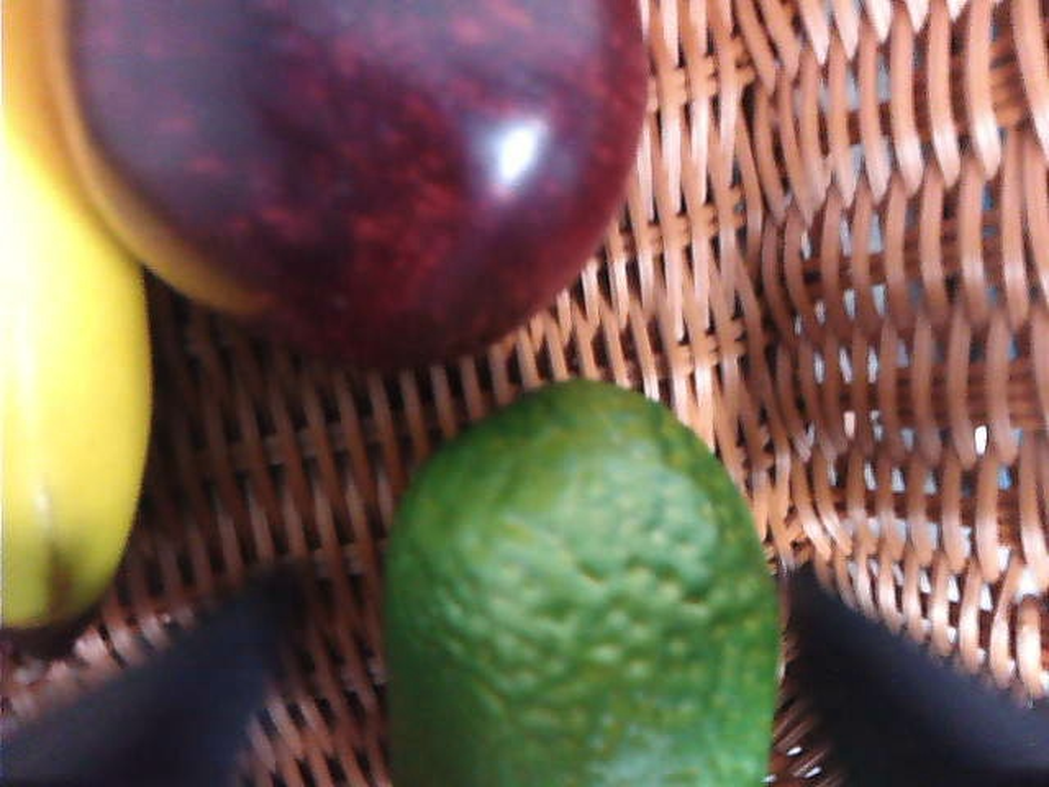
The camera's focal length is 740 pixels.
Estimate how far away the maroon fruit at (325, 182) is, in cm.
7.8
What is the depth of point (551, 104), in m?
0.073
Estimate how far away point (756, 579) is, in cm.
9.5
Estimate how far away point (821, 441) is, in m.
0.137
